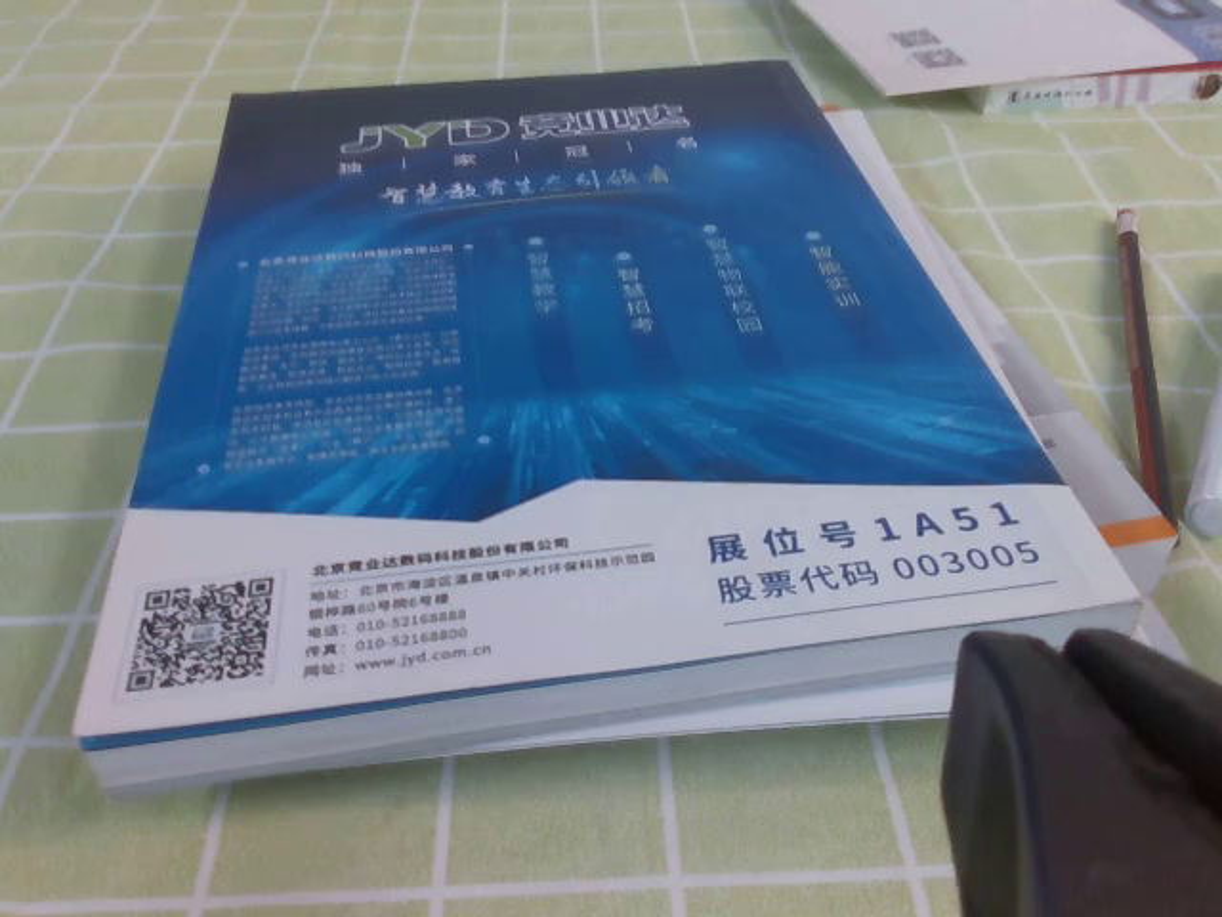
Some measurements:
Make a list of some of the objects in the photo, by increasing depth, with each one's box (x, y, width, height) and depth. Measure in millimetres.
blue and white book: [76, 63, 1062, 726], 290 mm
brown pencil: [1117, 208, 59, 317], 318 mm

